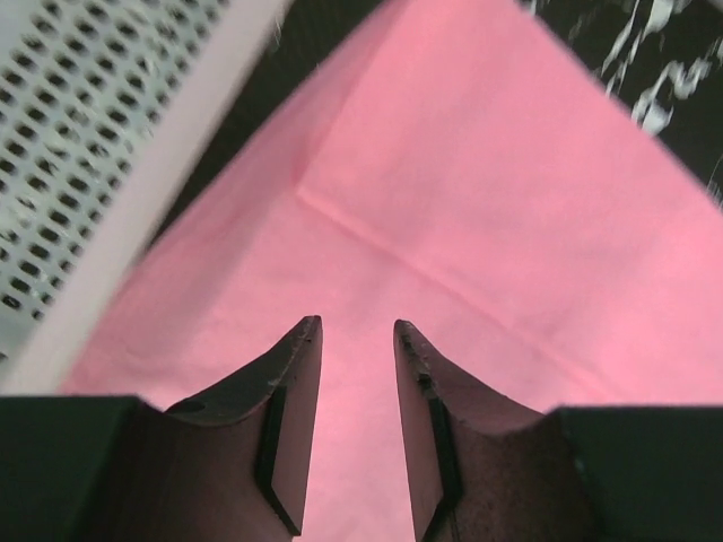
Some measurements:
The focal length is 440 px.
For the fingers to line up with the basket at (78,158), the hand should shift 14 centimetres to the left.
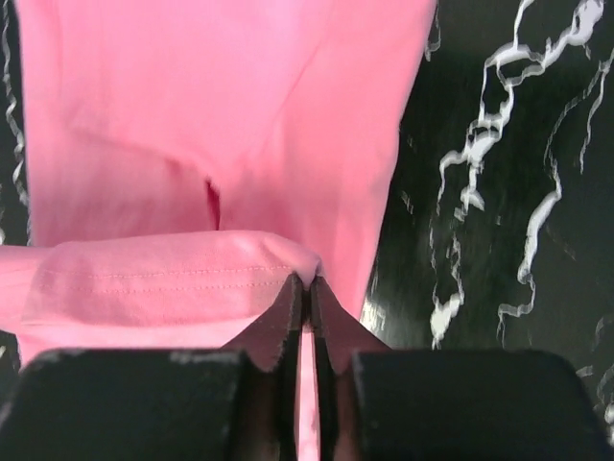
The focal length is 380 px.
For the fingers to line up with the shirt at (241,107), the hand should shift 4 centimetres to the left.
